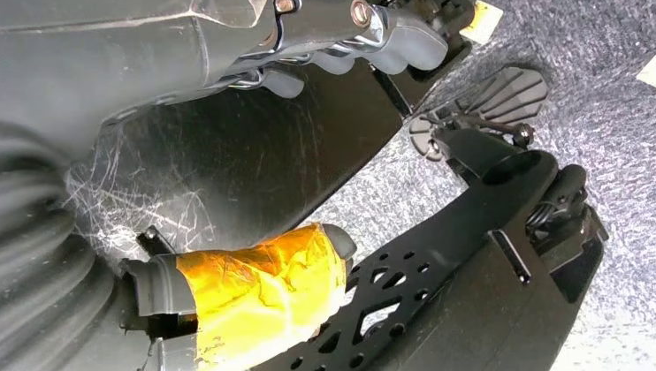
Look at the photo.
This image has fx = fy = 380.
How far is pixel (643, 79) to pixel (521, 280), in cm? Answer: 42.6 cm
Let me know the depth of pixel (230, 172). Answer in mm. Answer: 170 mm
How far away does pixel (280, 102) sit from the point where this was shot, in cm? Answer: 18.0 cm
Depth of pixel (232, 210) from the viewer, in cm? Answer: 17.1 cm
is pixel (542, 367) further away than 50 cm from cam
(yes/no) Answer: no
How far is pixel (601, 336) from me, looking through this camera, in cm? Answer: 68.2 cm
